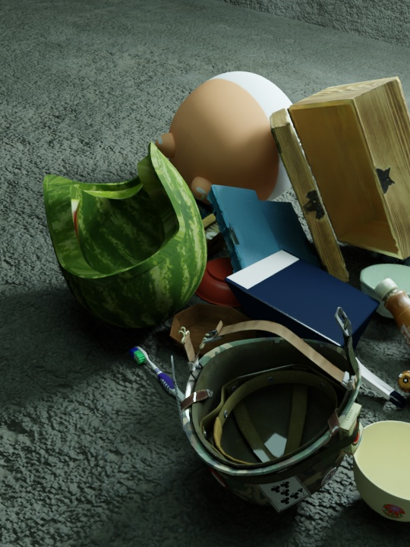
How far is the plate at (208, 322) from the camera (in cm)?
101.9
